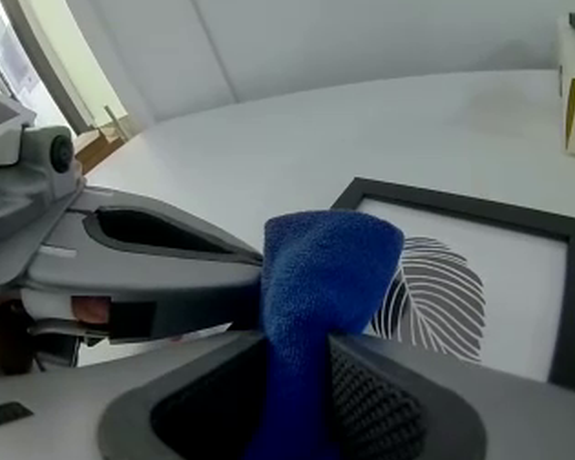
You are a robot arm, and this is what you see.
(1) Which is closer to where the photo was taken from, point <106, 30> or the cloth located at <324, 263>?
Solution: Closer: the cloth located at <324, 263>
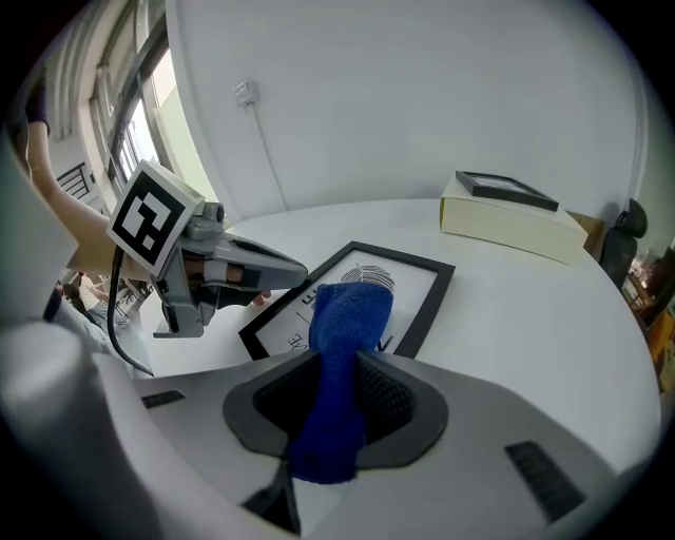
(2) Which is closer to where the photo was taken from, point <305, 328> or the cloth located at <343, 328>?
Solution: Closer: the cloth located at <343, 328>
